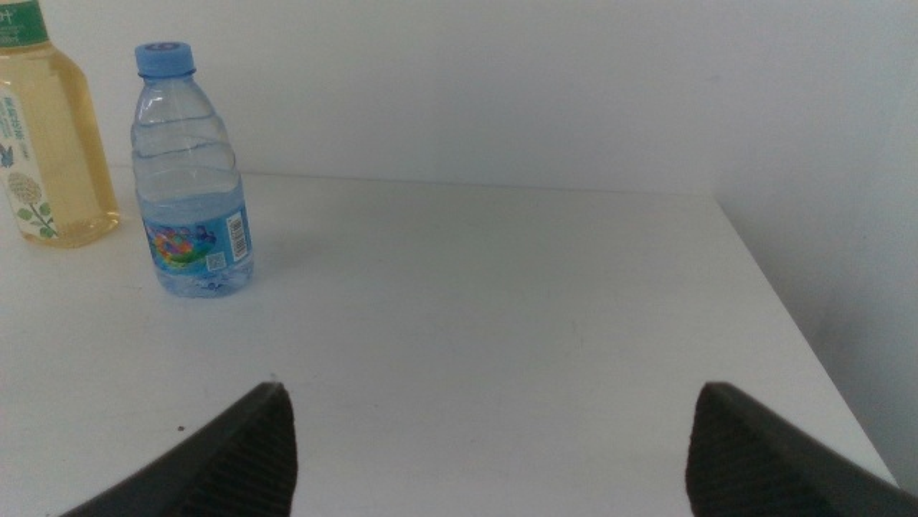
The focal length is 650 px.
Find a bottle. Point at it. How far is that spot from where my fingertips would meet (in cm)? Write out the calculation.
Where the fingertips would meet: pixel (489, 436), depth ~ 11.9 cm
Bottle: pixel (187, 174), depth ~ 40.3 cm
Ahead = object depth - fingertip depth = 40.3 - 11.9 = 28.4 cm
Right of the fingertips ~ -17.0 cm
Down from the fingertips ~ -8.6 cm
Distance = sqrt(ahead**2 + right**2 + down**2) = sqrt(28.4**2 + (-17.0)**2 + (-8.6)**2) = 34.2 cm
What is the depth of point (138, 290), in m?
0.453
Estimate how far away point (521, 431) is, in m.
0.343
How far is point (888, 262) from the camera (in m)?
0.567
